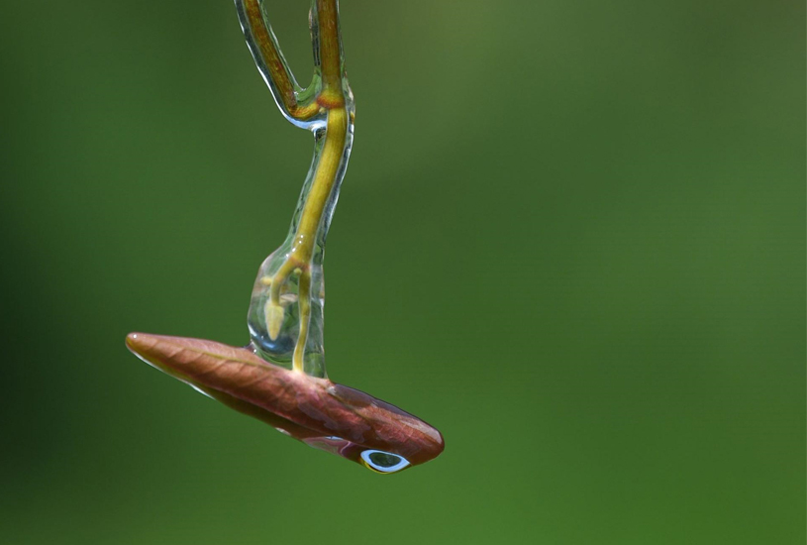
Give me a length estimate for the curled reddish leaf. around 1.3 inches
